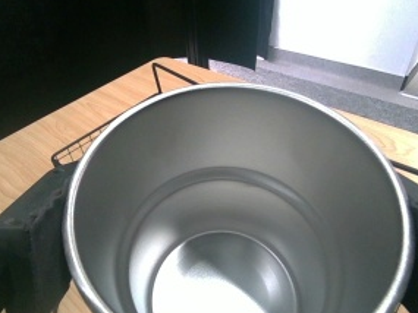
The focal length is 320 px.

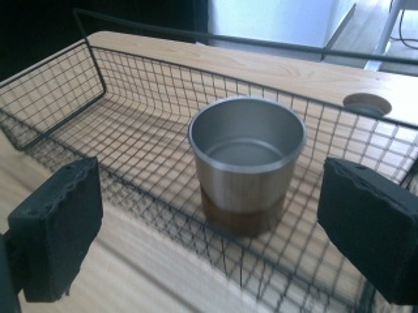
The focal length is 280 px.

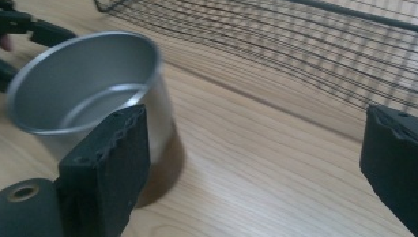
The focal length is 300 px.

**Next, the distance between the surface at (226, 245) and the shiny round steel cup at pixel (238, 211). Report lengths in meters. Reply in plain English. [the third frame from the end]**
A string stretched from the surface at (226, 245) to the shiny round steel cup at pixel (238, 211) would measure 0.013 m.

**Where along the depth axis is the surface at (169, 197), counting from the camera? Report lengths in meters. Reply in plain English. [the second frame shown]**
The range from the camera to the surface at (169, 197) is 0.264 m.

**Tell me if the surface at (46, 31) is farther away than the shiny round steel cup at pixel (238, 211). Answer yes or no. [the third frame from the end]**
yes

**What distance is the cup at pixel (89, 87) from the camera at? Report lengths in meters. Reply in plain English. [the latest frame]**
Measured from the camera, the cup at pixel (89, 87) is 0.200 m away.

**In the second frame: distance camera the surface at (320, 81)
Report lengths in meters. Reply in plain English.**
The estimated depth of the surface at (320, 81) from the camera is 0.394 m.

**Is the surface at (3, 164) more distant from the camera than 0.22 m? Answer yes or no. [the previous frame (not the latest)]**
yes

